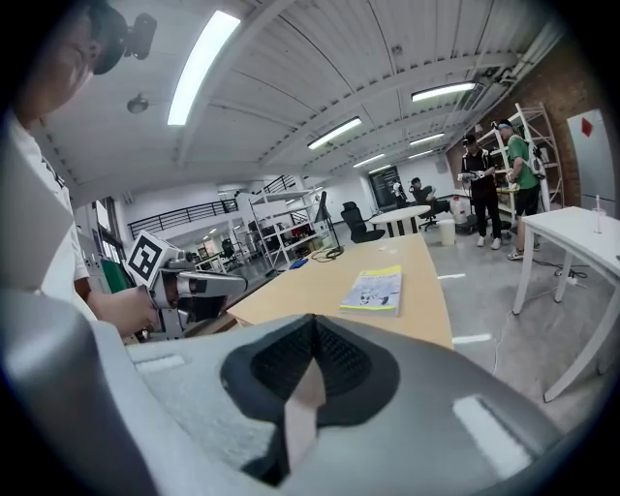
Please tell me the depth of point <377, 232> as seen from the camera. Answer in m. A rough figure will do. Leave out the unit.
2.5
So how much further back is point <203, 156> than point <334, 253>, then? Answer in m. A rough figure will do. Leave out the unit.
1.0
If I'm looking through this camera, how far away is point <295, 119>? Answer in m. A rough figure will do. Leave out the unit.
2.1
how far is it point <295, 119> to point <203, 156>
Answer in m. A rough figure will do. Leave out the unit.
1.8
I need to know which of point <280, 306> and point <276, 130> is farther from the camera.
point <276, 130>
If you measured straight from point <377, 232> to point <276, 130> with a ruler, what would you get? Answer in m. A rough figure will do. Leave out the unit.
2.7
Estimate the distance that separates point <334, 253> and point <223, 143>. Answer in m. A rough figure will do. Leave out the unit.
2.7
